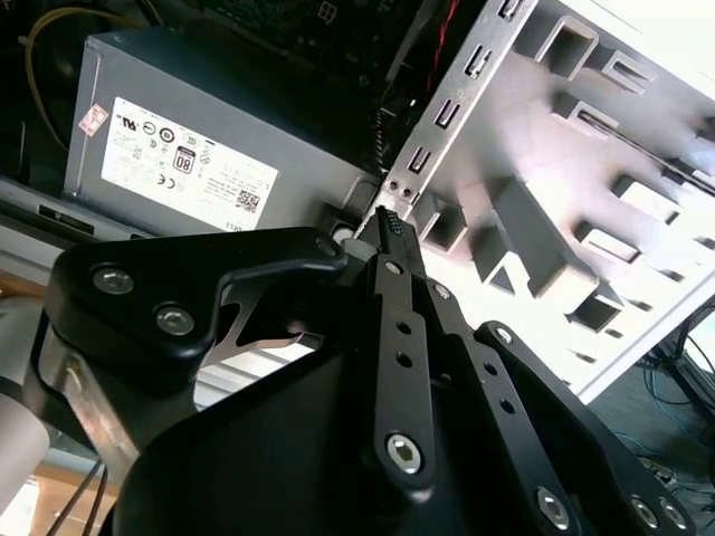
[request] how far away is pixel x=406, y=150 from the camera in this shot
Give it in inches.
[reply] 7.4
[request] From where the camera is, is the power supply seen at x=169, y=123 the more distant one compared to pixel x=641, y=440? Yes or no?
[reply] No
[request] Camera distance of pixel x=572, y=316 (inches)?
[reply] 15.8
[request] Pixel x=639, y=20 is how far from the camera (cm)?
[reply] 30.4
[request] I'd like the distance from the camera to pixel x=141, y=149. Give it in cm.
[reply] 20.5
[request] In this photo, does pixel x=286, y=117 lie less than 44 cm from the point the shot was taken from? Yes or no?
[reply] Yes
